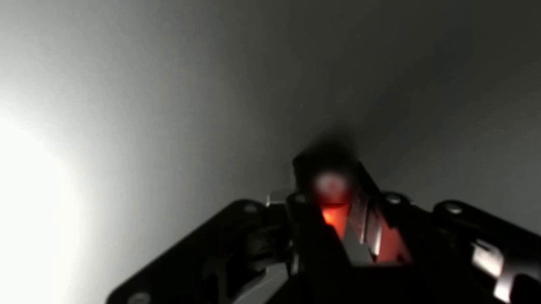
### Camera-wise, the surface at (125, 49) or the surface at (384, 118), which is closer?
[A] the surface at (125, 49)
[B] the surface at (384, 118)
A

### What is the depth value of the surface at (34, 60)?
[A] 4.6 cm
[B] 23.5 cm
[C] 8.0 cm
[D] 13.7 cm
D

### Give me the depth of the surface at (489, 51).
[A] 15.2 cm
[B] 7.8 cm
A

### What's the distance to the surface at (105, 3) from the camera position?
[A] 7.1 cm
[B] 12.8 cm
B

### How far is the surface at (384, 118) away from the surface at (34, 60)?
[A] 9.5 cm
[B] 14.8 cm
B

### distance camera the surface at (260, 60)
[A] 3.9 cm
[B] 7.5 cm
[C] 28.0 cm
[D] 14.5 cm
D

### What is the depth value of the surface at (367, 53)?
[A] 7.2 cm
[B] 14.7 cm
B

